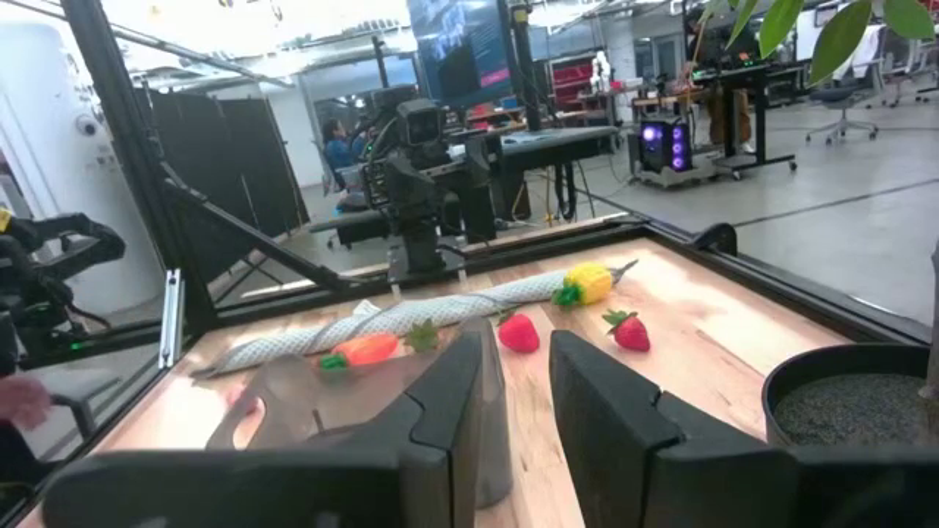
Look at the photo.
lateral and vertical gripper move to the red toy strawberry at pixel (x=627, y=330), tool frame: Right 5.5 inches, then down 6.4 inches
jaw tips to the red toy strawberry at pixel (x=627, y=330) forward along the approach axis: 12.4 inches
